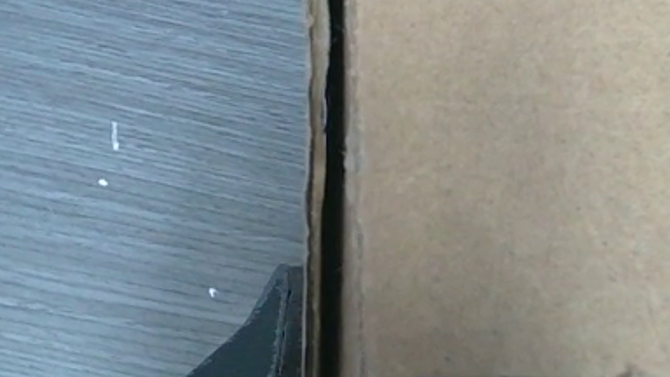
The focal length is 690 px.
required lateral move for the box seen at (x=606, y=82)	Right
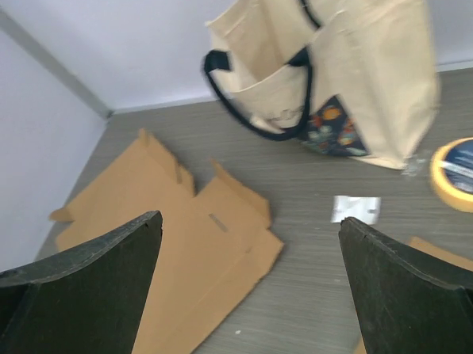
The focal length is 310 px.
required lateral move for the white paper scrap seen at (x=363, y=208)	Right
